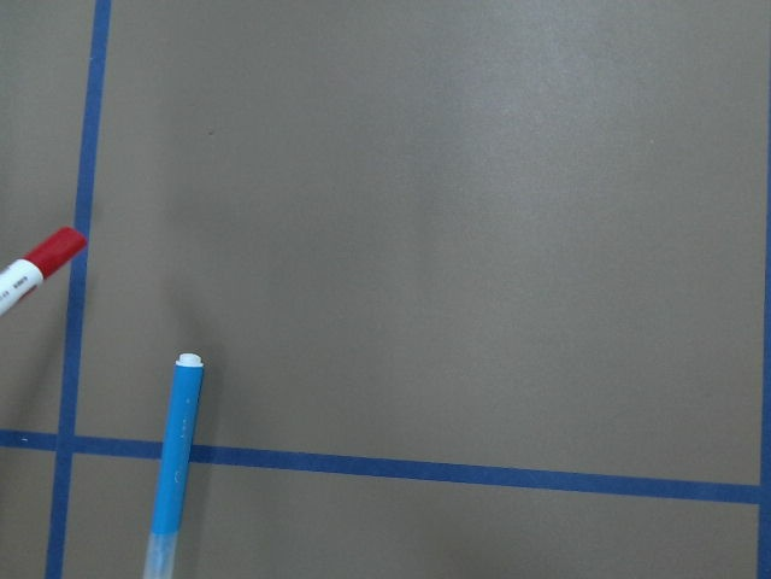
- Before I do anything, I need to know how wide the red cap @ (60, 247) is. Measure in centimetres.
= 1.4
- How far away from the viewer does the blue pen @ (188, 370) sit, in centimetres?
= 30.9
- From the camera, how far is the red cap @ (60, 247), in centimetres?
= 28.6
